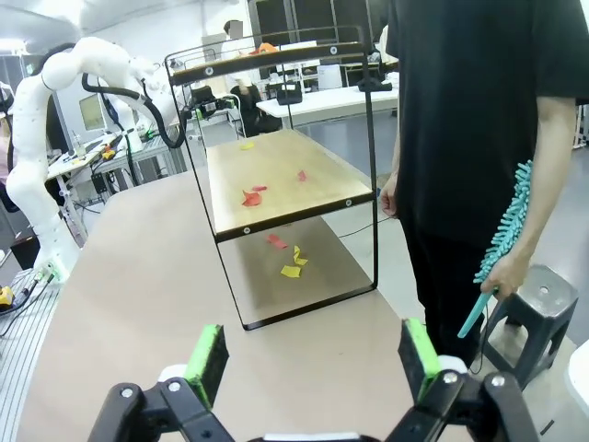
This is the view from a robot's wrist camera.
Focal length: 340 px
Which is farther away in this picture, the spot at (78, 169) or the spot at (64, 365)?
=> The spot at (78, 169)
Which is farther away in this picture, the spot at (188, 257) or the fluffy teal duster at (508, 222)?
=> The spot at (188, 257)
Which is farther away in this picture, the spot at (286, 406) or the spot at (367, 341)?
=> The spot at (367, 341)
In this photo, does the spot at (290, 188) lie less than 20 cm from the point the shot was taken from?
=> Nope
how far between the fluffy teal duster at (508, 222) and the spot at (78, 169)
Roughly is fine.
=> 259 cm
For this image, determine the depth of the spot at (301, 328). Roughly is fine.
=> 43 cm
what is distance between the spot at (367, 341) and the spot at (286, 406)
Roughly is fine.
=> 13 cm
how far is the spot at (64, 365) from the spot at (290, 188) in real life
Roughly is fine.
=> 48 cm
